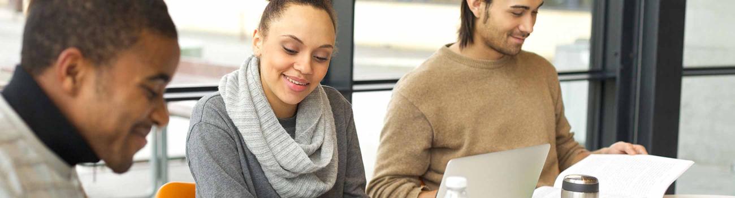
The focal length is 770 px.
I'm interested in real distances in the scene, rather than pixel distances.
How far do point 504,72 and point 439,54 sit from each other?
213 millimetres

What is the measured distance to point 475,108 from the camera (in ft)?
7.43

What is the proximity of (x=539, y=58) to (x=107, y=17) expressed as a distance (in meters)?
1.81

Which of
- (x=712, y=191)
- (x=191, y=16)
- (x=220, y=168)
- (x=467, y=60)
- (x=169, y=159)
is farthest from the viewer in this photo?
(x=712, y=191)

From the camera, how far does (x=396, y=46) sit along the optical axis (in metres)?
3.22

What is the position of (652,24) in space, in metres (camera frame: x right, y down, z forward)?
(1.33, -0.35, 3.56)

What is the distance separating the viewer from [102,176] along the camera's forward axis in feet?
10.9

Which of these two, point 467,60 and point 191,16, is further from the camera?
point 191,16

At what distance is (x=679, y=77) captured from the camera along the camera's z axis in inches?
144

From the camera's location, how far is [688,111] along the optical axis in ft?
13.1

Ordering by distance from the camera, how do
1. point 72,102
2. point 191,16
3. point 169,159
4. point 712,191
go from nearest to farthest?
1. point 72,102
2. point 191,16
3. point 169,159
4. point 712,191

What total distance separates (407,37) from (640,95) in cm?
124

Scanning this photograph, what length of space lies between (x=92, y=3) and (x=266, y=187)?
36.0 inches

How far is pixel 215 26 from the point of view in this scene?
9.39ft

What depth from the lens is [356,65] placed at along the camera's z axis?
122 inches

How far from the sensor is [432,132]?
216 cm

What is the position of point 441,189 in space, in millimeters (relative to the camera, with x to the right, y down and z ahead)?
(135, 164, 1392)

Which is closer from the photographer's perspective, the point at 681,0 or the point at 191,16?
the point at 191,16

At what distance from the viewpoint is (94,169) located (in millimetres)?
3199

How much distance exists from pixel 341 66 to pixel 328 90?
2.81ft

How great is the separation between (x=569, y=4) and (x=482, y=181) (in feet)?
7.80

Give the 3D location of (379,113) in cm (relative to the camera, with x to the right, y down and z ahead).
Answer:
(5, 6, 321)
